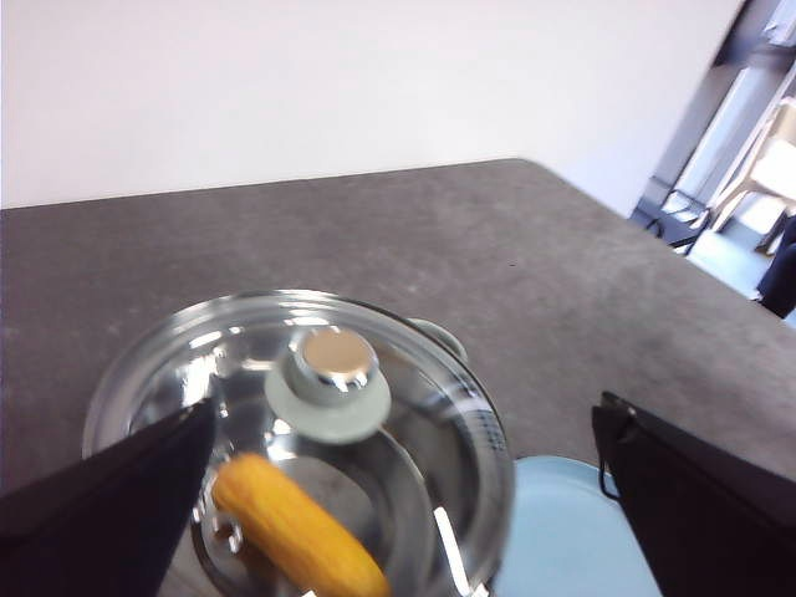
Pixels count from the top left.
the lid left or right of hand:
left
the lid depth (from camera):
11.6 inches
